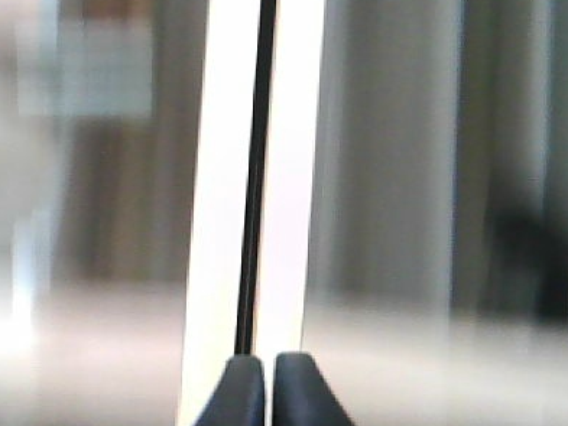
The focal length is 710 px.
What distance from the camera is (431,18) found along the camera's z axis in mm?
679

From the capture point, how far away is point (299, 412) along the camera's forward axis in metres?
0.097

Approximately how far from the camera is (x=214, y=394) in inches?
3.92

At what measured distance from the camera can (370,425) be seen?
59.8 cm

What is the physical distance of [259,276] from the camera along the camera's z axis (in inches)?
12.53

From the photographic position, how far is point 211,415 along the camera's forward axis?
9.6cm

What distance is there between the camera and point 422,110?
680 mm
